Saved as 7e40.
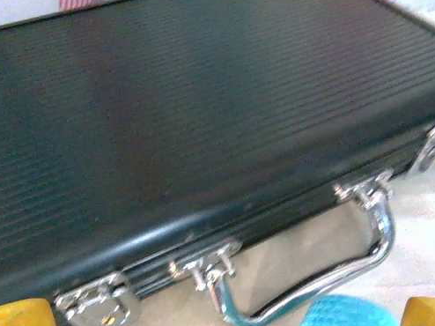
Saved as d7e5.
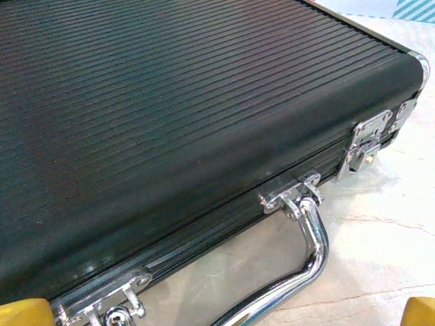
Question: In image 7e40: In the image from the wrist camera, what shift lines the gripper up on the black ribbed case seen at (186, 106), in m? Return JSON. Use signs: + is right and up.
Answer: {"right_m": -0.020, "up_m": 0.032}

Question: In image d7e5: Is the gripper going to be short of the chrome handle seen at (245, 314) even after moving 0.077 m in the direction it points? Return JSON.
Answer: {"value": false}

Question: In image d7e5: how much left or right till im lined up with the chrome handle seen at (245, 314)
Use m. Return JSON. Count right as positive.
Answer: {"right_m": 0.008}

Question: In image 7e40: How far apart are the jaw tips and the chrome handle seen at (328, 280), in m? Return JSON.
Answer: {"value_m": 0.097}

